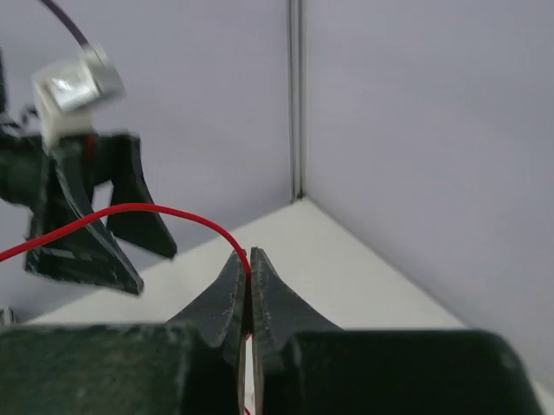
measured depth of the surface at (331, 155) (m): 0.856
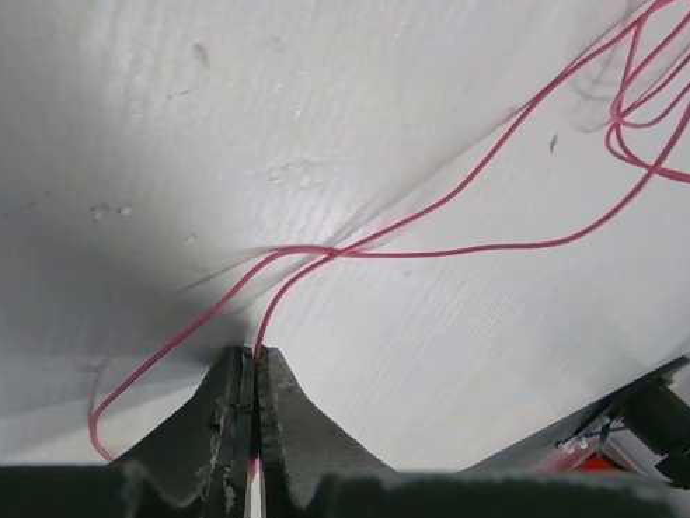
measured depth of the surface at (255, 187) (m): 0.113
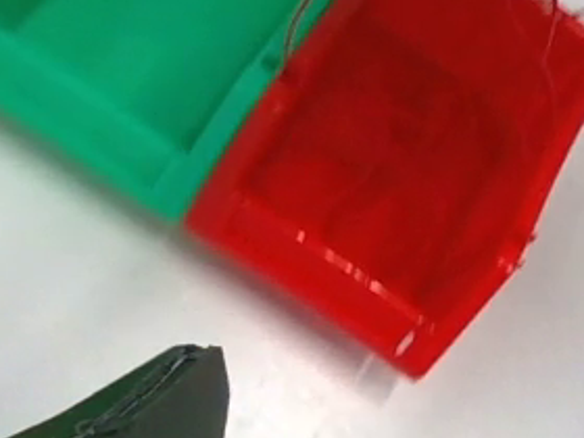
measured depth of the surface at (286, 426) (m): 0.387
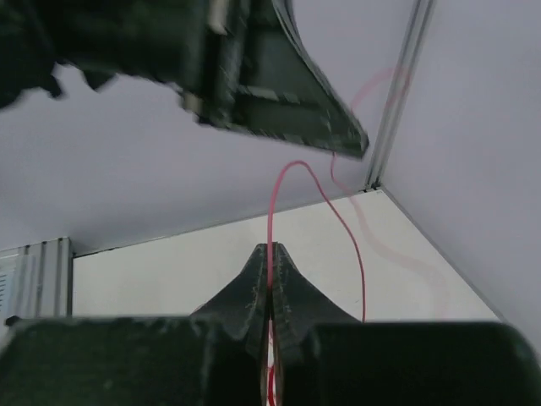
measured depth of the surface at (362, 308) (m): 0.631
